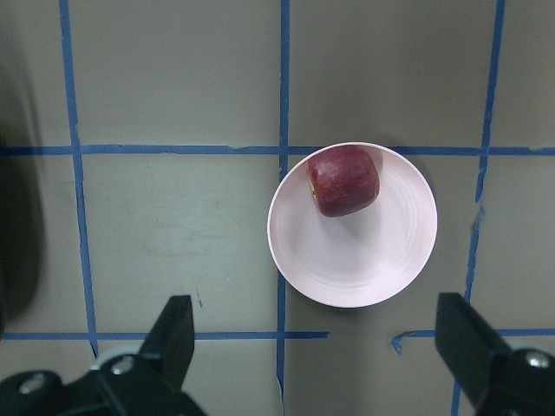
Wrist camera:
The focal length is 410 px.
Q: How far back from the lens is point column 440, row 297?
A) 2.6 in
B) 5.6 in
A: B
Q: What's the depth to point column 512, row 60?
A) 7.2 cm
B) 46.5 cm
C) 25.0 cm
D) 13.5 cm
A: B
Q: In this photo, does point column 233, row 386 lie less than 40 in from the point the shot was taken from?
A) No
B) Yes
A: B
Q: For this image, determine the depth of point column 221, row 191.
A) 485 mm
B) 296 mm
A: A
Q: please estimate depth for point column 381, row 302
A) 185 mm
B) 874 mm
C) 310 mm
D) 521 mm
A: D
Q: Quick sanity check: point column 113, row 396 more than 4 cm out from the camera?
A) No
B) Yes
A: B
